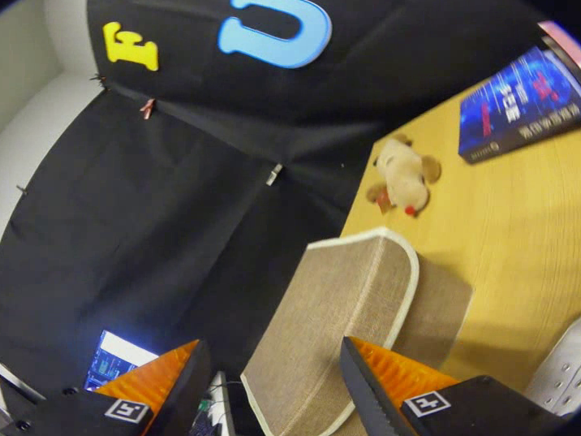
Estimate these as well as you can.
**Depth order question: does the spot at x=295, y=97 come after the spot at x=184, y=110 going away from the camera? Return a boolean.**
False

**Find the depth of the spot at x=204, y=128. Report lengths in inches. No need to be exact.**
Measured from the camera, the spot at x=204, y=128 is 46 in away.

**Distance of the spot at x=224, y=244 from camera < 96 in? Return a boolean.**
True

**How far away does the spot at x=202, y=213 sit from the point where this was shot? Report lengths in inches. No need to be exact.**
The camera sees the spot at x=202, y=213 at a depth of 42 in.

**Find the depth of the spot at x=374, y=395. Report lengths in inches. No need to be exact.**
The spot at x=374, y=395 is at a depth of 3 in.

**What distance separates the spot at x=458, y=166 from the spot at x=224, y=244? Report lengths in inches. No need to be exact.**
The segment joining the spot at x=458, y=166 and the spot at x=224, y=244 has a length of 35 in.

